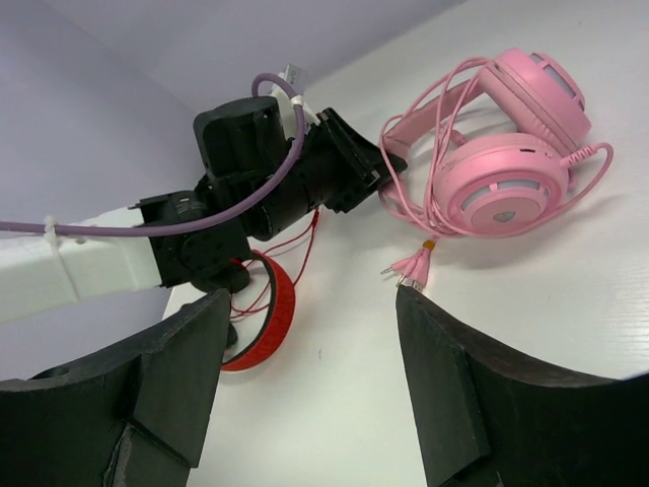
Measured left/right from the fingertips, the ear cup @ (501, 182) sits 14 centimeters to the right.
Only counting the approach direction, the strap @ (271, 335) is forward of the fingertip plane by 15 centimeters.
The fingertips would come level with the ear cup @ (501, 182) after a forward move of 15 centimeters.
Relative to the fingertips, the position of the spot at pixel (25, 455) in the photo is lower.
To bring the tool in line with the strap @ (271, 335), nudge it left.
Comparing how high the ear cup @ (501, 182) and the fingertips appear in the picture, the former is higher.
